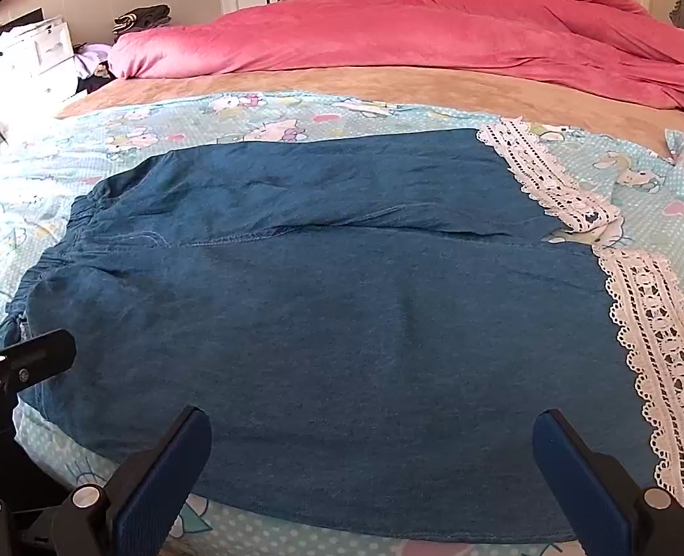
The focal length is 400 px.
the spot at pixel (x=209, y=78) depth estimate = 30.0in
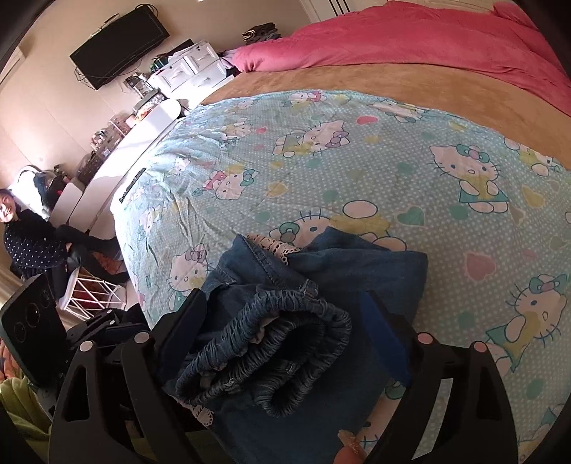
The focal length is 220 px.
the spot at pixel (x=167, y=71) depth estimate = 42.9in
